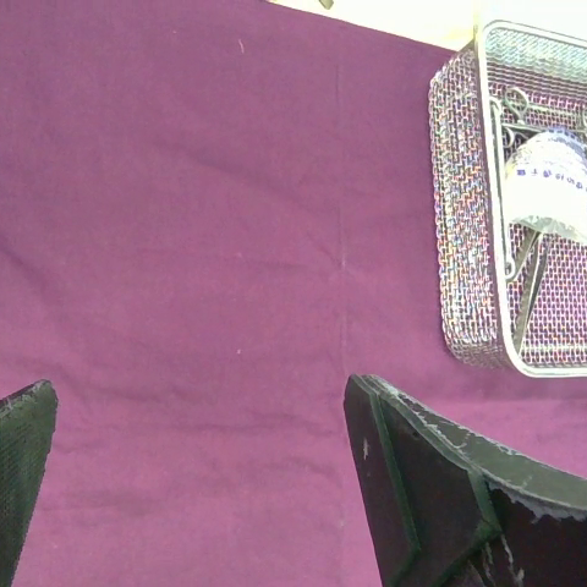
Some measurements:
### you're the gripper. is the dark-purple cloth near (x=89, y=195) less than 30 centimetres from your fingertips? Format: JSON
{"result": true}

